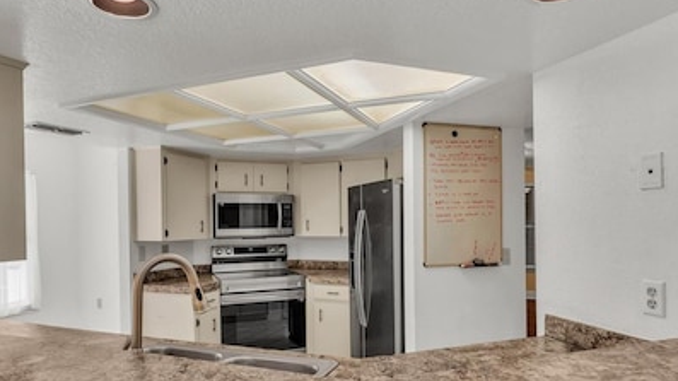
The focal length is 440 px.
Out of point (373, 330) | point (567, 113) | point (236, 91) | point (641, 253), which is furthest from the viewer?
point (373, 330)

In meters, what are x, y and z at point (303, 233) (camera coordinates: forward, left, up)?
(4.46, 0.36, -0.45)

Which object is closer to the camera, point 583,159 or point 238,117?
point 583,159

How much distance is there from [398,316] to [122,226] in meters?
2.45

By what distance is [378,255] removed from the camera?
3.28 metres

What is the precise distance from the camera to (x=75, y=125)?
2.91 m

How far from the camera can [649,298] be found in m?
1.42

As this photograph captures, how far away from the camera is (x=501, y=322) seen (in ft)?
9.92

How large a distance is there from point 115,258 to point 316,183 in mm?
1942

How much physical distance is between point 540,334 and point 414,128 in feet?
5.08

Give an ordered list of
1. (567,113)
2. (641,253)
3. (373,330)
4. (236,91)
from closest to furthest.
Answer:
(641,253) < (567,113) < (236,91) < (373,330)

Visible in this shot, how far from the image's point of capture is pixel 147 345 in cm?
148

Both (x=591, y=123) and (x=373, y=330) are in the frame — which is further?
(x=373, y=330)

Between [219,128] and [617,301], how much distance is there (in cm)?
285

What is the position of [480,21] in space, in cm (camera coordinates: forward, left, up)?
(146, -45, 53)

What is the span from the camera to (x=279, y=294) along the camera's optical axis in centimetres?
412

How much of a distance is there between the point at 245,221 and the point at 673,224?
11.4ft

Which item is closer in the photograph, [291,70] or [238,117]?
[291,70]

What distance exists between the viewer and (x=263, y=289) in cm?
409

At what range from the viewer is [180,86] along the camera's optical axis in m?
2.04

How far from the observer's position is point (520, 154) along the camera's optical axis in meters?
3.10

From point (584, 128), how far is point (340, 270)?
10.5 ft

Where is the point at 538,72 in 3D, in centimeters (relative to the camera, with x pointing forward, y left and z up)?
(196, -86, 50)
